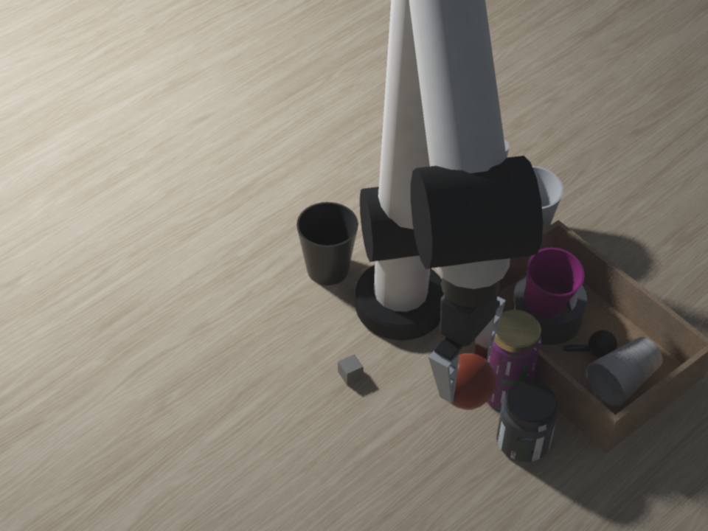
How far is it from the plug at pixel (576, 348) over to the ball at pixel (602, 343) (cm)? Approx. 5 centimeters
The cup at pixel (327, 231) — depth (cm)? Approx. 186 centimeters
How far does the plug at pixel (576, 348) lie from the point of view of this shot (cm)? Approx. 177 centimeters
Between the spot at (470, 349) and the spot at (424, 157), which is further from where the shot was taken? The spot at (470, 349)
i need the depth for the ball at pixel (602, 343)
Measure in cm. Approx. 173 centimeters
